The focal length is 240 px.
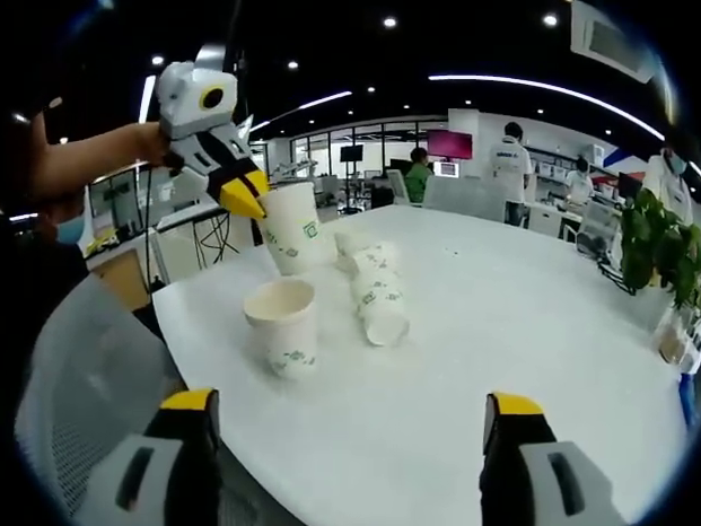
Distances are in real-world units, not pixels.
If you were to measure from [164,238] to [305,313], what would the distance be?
1.949 metres

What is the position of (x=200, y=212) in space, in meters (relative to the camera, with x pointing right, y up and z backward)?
(-0.403, 0.142, -0.539)

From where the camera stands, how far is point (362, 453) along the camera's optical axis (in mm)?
152

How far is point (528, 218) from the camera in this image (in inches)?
79.80

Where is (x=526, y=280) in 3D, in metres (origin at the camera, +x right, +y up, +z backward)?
(0.398, -0.032, -0.429)

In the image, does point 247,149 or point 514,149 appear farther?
point 514,149

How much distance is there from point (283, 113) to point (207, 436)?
18.010 feet

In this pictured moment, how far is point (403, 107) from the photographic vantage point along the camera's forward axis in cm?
425.8

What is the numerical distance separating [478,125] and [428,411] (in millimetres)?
5075

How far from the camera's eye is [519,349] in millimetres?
246

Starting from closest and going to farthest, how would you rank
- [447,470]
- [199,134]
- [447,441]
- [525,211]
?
[447,470] < [447,441] < [199,134] < [525,211]

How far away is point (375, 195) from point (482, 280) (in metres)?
3.882

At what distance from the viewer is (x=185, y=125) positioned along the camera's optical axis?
160 millimetres

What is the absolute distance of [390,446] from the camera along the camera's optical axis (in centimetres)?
15.7

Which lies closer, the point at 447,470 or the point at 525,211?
the point at 447,470

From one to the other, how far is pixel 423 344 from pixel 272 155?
594.5cm

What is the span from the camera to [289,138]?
5.309 meters

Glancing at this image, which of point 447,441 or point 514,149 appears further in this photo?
point 514,149

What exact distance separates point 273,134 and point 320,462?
6.444 m

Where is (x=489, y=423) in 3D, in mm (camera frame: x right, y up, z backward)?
(61, -68, -72)

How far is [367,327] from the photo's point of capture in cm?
27.1

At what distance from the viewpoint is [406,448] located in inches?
6.02

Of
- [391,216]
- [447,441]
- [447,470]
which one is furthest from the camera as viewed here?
[391,216]
